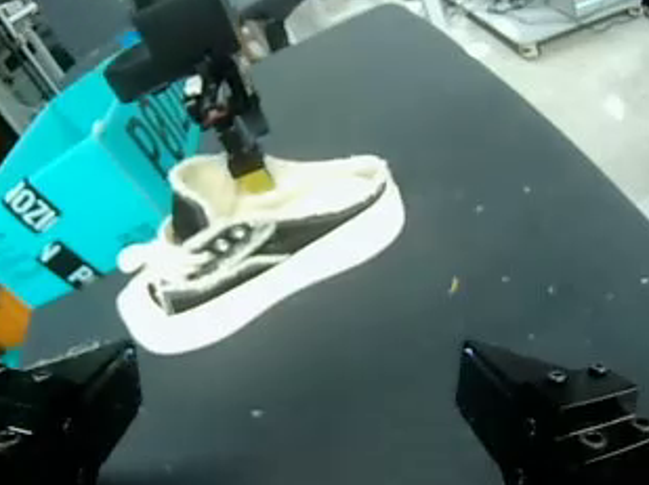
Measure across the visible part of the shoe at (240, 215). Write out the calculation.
Actual size ≈ 12.9 cm
Edge pixels: (207, 155), (284, 297)
Apparent size = √((284 − 207)² + (297 − 155)²) = 162 px
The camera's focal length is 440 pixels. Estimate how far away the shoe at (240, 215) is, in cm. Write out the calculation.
Distance = focal length × actual size ÷ apparent size = 440 × 12.9 ÷ 162 = 35.0 cm
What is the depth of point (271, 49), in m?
1.41
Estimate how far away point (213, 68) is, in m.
0.31
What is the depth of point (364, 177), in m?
0.35
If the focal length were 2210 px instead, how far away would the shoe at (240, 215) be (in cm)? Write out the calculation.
Distance = focal length × actual size ÷ apparent size = 2210 × 12.9 ÷ 162 = 176.0 cm
